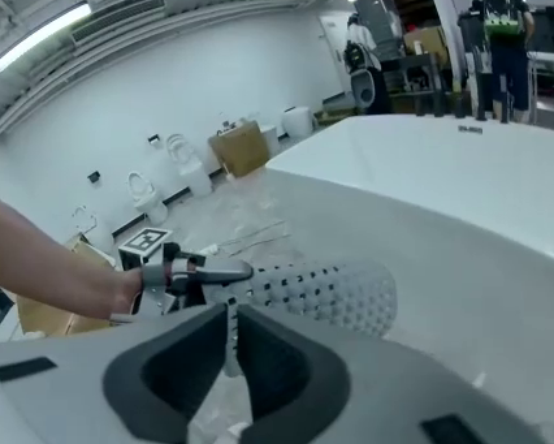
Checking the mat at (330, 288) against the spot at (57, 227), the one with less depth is the mat at (330, 288).
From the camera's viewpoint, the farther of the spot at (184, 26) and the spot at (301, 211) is the spot at (184, 26).
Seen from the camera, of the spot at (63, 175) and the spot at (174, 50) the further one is the spot at (174, 50).
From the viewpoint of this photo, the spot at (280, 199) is 1.01 metres away.
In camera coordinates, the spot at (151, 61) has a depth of 2.01 metres.
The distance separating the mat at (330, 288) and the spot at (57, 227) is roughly 3.84 metres.
